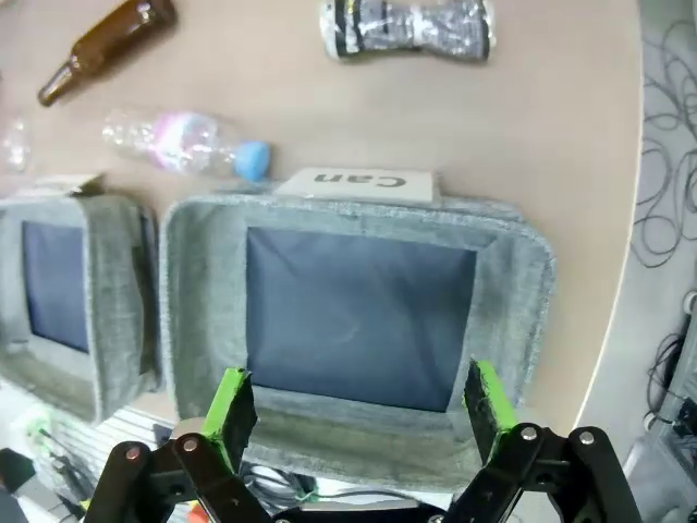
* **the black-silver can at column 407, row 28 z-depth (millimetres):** 257
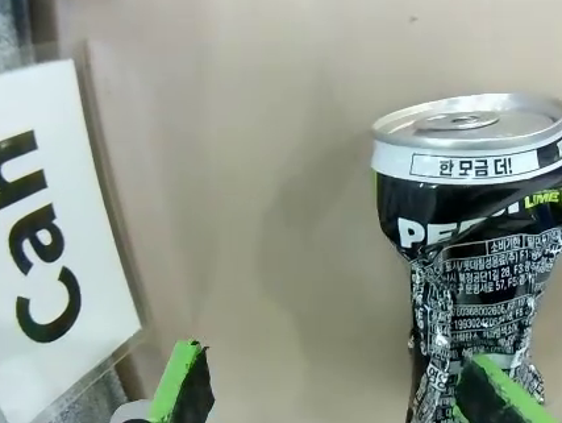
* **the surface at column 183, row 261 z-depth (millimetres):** 183
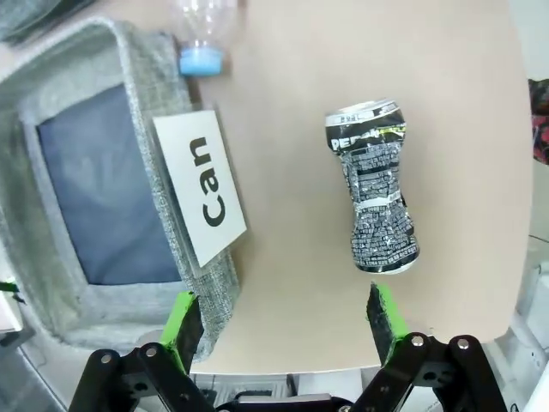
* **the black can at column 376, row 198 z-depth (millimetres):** 222
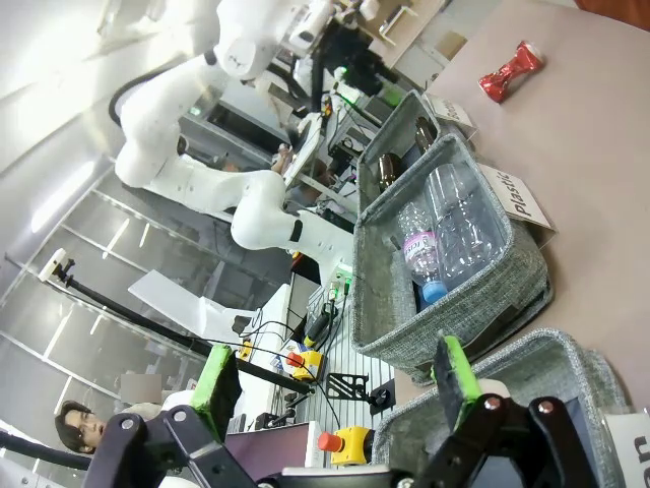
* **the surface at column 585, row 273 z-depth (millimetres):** 303
